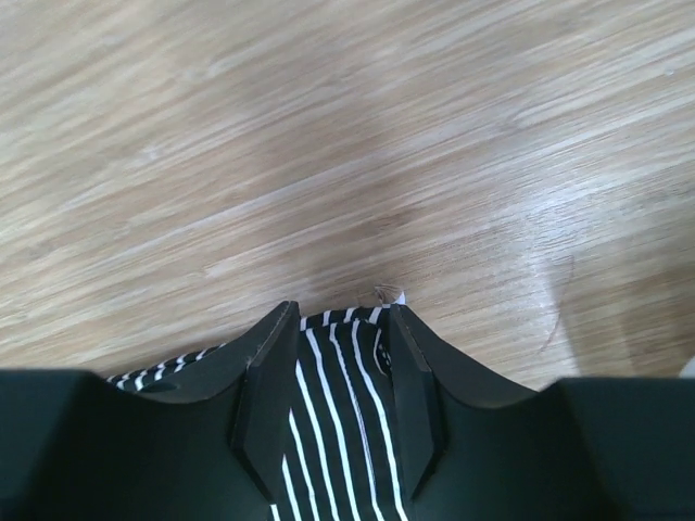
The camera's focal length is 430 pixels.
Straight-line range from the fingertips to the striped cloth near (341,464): 0.068 metres.
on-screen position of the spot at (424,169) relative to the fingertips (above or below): Above.
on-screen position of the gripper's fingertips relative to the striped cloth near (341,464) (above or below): Above.
